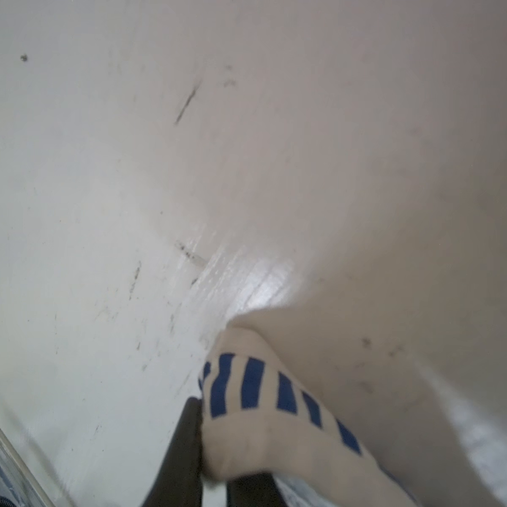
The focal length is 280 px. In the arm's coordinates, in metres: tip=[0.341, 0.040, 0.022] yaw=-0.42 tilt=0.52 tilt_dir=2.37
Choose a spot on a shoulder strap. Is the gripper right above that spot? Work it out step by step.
Shoulder strap: at (250, 394)
Spot straight below the gripper: (236, 380)
Error right in the image ≈ 0.014 m
Error up in the image ≈ 0.018 m (as if seen from straight overhead; perspective puts the point's pixel below the landing spot)
Image right, in the arm's axes = (cos(yaw), sin(yaw)) = (cos(-0.42), sin(-0.42)) = (0.913, -0.408)
Image up, in the arm's axes = (-sin(yaw), cos(yaw)) = (0.408, 0.913)
Move = error right * image right + error up * image up = 0.014 * (0.913, -0.408) + 0.018 * (0.408, 0.913) = (0.020, 0.011) m
Goal = tip + move = (0.341, 0.040) + (0.020, 0.011) = (0.361, 0.051) m
Distance to move = sqrt(0.020^2 + 0.011^2) = 0.023 m
Lined up (within 0.02 m)? 0.023 >= 0.02, so no
